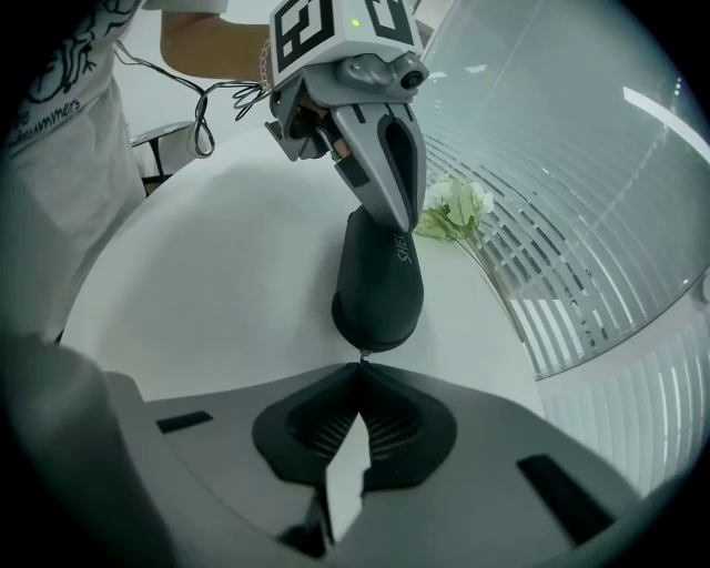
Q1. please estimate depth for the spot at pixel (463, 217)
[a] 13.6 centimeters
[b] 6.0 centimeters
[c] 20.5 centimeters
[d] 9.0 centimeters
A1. [c]

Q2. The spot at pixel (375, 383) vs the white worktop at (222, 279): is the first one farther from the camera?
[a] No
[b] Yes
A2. [a]

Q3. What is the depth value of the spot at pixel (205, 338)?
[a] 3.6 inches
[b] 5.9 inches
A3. [a]

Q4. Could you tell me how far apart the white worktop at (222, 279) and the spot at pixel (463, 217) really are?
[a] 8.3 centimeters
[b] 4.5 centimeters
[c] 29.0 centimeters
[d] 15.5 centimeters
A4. [c]

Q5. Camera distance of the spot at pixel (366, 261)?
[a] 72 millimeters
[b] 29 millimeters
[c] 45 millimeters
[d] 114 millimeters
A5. [d]

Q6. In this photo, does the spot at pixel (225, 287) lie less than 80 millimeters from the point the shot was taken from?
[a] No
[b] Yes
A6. [a]

